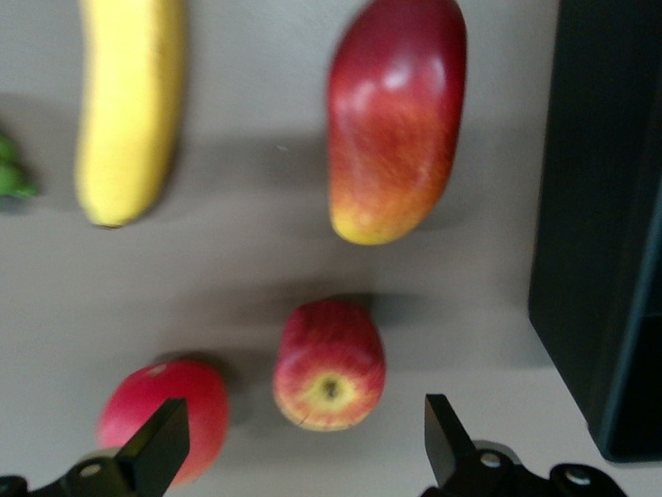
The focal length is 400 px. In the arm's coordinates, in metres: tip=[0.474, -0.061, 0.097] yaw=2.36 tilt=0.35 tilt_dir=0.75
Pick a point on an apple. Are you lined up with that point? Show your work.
Apple: pixel (329, 364)
Where the gripper would land: (320, 279)
Error right in the picture ≈ 0.006 m
Error up in the picture ≈ -0.019 m
Picture right, in the arm's axes = (cos(yaw), sin(yaw)) = (cos(2.36), sin(2.36)) = (-0.710, 0.704)
Picture up, in the arm's axes = (-sin(yaw), cos(yaw)) = (-0.704, -0.710)
Move = error right × picture right + error up × picture up = 0.006 × (-0.710, 0.704) + (-0.019) × (-0.704, -0.710) = (0.009, 0.018) m
Target = tip + move = (0.474, -0.061) + (0.009, 0.018) = (0.483, -0.043) m
Length of the move = √(0.009² + 0.018²) = 0.02012 m
Lined up (within 0.02 m)? 0.02012 ≥ 0.02, so no
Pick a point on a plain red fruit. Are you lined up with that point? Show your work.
Plain red fruit: pixel (207, 402)
Where the gripper would land: (320, 279)
Error right in the picture ≈ -0.074 m
Error up in the picture ≈ -0.068 m
Picture right, in the arm's axes = (cos(yaw), sin(yaw)) = (cos(2.36), sin(2.36)) = (-0.710, 0.704)
Picture up, in the arm's axes = (-sin(yaw), cos(yaw)) = (-0.704, -0.710)
Move = error right × picture right + error up × picture up = -0.074 × (-0.710, 0.704) + (-0.068) × (-0.704, -0.710) = (0.100, -0.004) m
Target = tip + move = (0.474, -0.061) + (0.100, -0.004) = (0.574, -0.065) m
Length of the move = √(0.100² + (-0.004)²) = 0.100 m
Lined up (within 0.02 m)? 0.100 ≥ 0.02, so no
